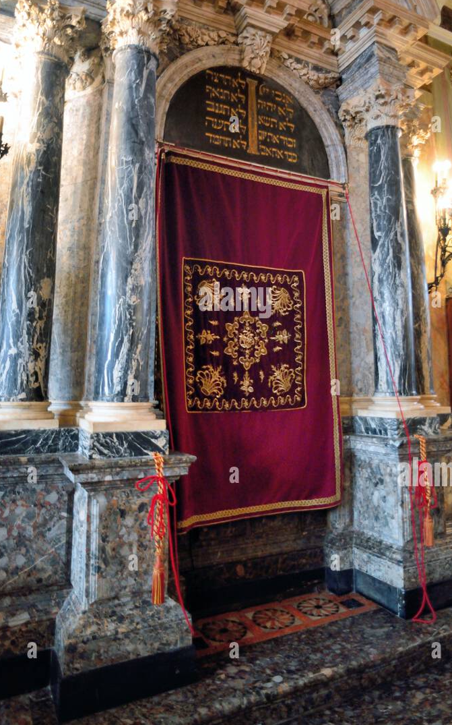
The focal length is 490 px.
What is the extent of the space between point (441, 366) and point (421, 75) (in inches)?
96.5

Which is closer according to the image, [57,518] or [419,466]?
[57,518]

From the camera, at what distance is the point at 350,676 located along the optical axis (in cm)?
251

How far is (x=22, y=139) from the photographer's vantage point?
269 cm

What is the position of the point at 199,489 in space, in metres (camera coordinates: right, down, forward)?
(-0.16, 0.76, 3.02)

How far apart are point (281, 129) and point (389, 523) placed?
292cm

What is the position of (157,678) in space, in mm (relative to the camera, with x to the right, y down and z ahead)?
(-307, 1420, 2315)

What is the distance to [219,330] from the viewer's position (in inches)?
125

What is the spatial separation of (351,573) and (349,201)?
273 cm

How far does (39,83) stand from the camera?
269 cm

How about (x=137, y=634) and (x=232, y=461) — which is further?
(x=232, y=461)

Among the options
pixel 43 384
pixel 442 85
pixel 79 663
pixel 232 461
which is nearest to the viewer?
pixel 79 663

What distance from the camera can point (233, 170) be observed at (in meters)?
3.25

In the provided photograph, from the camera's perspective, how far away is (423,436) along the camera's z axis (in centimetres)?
324

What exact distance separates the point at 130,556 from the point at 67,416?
86 centimetres

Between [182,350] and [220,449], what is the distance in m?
0.67

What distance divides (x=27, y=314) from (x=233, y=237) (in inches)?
55.0

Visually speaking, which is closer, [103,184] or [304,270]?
[103,184]

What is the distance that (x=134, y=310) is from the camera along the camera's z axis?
2.57 m

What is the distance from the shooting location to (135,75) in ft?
8.74

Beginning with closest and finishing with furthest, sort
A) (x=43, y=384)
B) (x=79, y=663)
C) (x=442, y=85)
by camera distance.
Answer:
(x=79, y=663), (x=43, y=384), (x=442, y=85)

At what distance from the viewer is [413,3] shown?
139 inches

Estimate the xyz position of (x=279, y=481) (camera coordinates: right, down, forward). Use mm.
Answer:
(358, 784, 3293)
